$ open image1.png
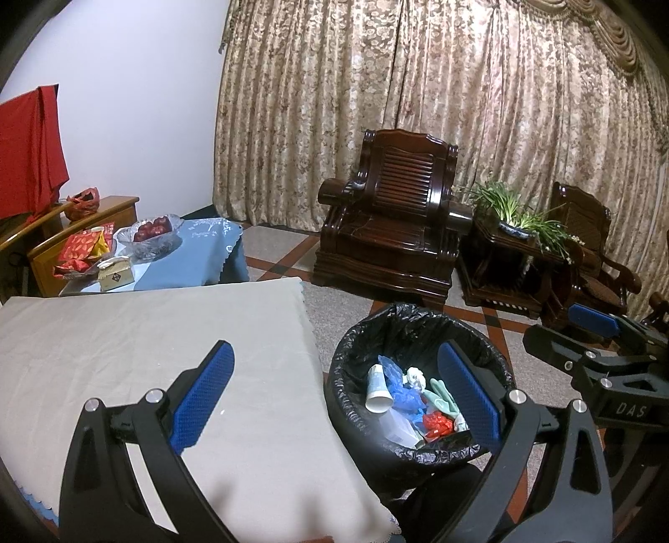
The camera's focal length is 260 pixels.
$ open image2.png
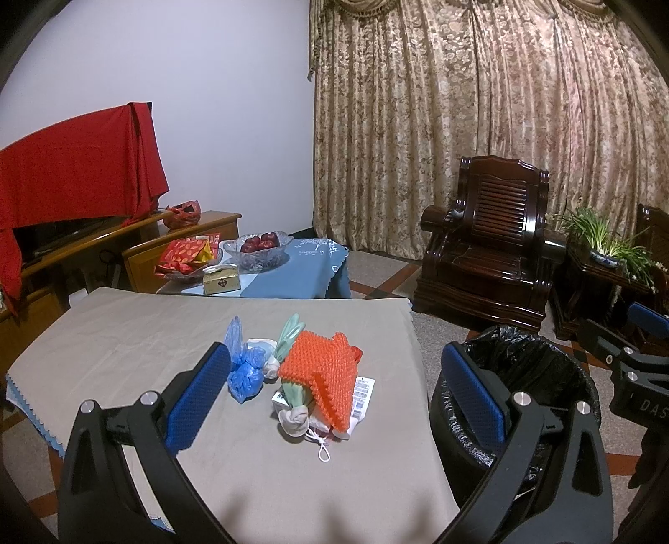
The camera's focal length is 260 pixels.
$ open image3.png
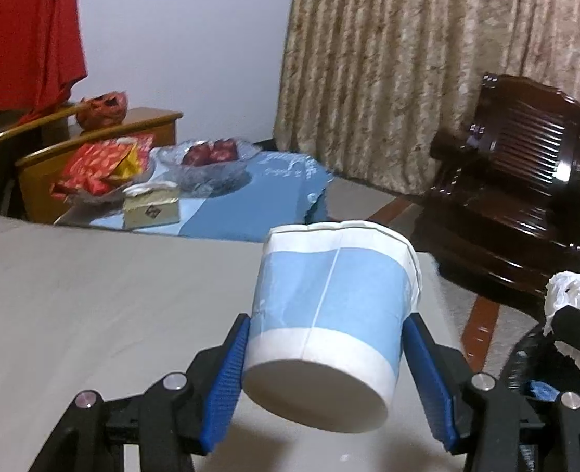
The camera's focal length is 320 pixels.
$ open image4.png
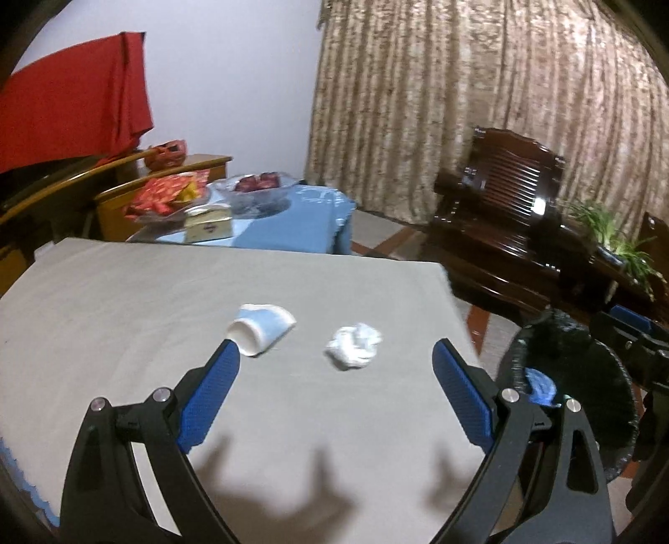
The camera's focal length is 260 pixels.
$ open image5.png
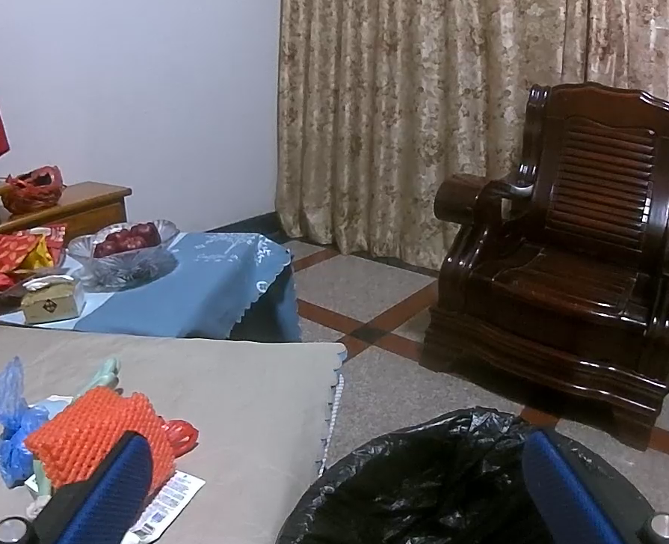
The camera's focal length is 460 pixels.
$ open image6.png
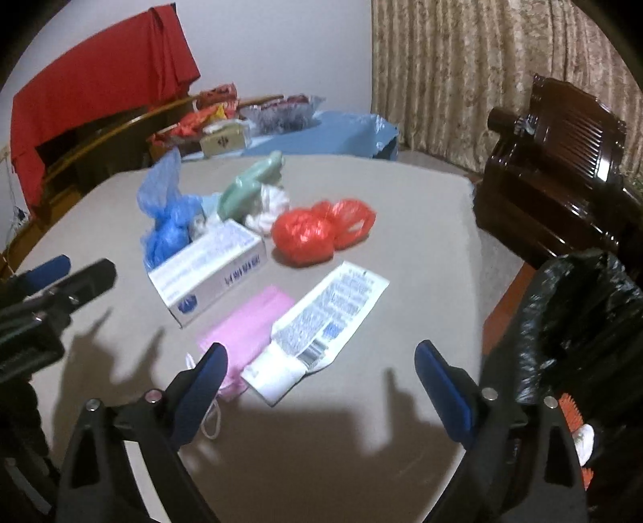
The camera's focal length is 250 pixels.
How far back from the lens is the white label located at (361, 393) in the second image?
0.40 metres.

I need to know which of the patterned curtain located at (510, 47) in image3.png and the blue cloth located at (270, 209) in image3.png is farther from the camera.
The patterned curtain.

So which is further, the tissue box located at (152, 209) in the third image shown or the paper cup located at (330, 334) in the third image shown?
The tissue box.

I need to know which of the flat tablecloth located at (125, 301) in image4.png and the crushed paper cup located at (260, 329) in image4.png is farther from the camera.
The flat tablecloth.

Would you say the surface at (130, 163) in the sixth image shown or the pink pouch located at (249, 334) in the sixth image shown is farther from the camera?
The surface at (130, 163) in the sixth image shown.

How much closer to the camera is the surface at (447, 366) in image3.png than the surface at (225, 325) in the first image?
0.42 metres.

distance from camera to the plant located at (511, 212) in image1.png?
1.34 metres.

